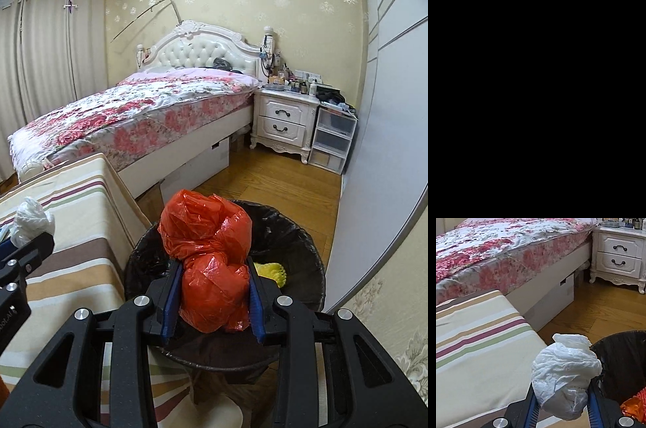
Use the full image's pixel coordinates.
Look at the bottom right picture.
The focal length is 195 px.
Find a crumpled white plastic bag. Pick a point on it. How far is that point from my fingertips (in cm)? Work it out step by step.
Where the fingertips would meet: pixel (562, 388), depth ~ 13.1 cm
Crumpled white plastic bag: pixel (565, 375), depth ~ 9.9 cm
Forward = object depth - fingertip depth = 9.9 - 13.1 = -3.2 cm
Right of the fingertips ~ 0.1 cm
Down from the fingertips ~ -1.5 cm
Total distance = sqrt(forward**2 + right**2 + down**2) = sqrt((-3.2)**2 + 0.1**2 + (-1.5)**2) = 3.5 cm
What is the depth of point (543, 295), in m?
1.143
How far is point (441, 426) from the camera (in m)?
0.152
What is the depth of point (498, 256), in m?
0.708
